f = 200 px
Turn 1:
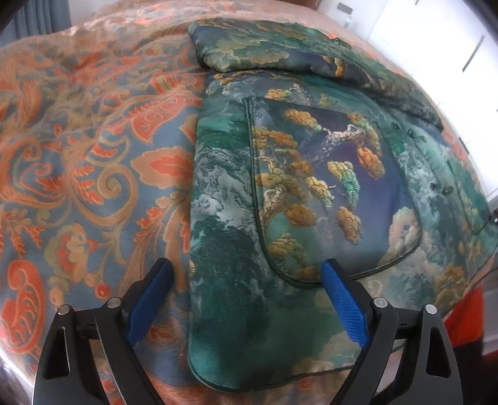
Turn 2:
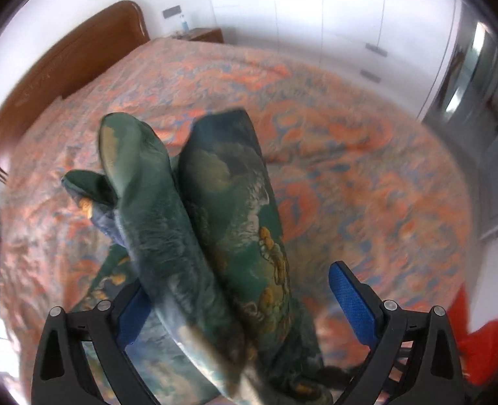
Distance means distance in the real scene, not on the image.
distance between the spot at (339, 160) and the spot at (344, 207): 0.10 meters
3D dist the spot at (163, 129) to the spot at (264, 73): 0.35 meters
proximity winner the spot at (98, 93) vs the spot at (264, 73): The spot at (264, 73)
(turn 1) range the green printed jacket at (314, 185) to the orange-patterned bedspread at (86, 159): 0.18 meters
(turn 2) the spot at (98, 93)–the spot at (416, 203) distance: 1.51 meters
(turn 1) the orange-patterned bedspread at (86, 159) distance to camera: 0.13 meters
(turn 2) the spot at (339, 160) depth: 0.36 meters
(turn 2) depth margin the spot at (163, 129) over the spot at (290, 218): 0.16 meters
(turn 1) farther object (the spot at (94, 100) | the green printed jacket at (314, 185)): The spot at (94, 100)
